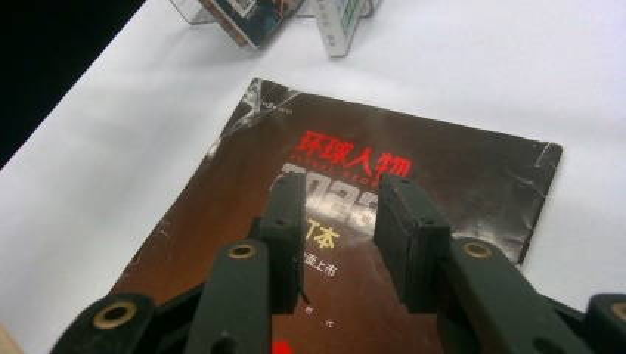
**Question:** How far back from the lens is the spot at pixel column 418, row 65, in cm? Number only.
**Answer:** 22.2

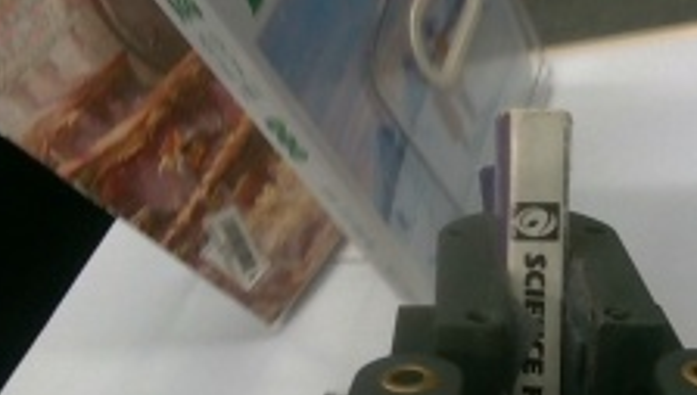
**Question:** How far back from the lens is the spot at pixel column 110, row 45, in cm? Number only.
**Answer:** 36.8

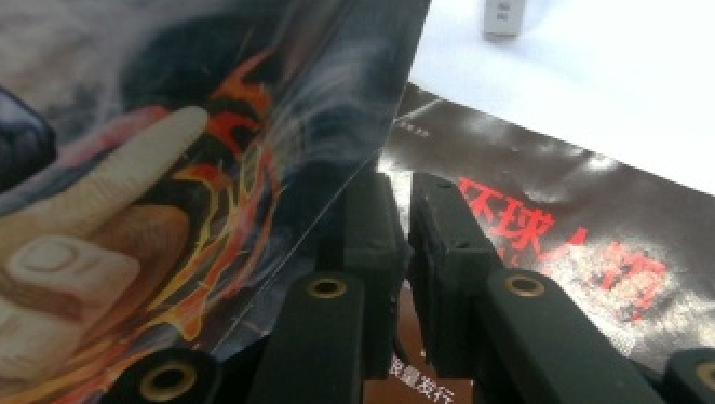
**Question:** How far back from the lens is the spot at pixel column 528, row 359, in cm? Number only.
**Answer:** 5.7

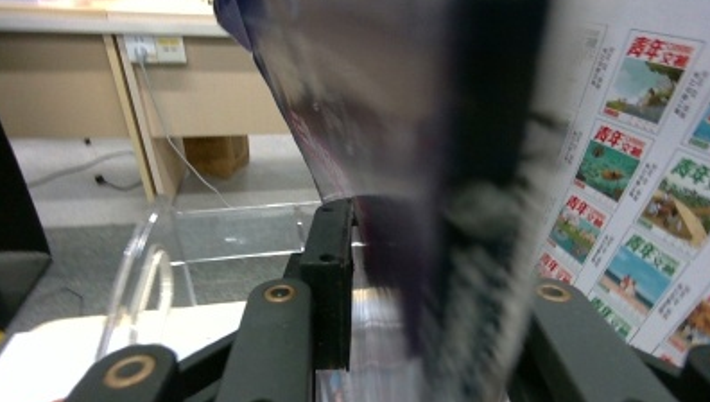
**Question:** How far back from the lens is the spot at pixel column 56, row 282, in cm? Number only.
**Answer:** 122.8

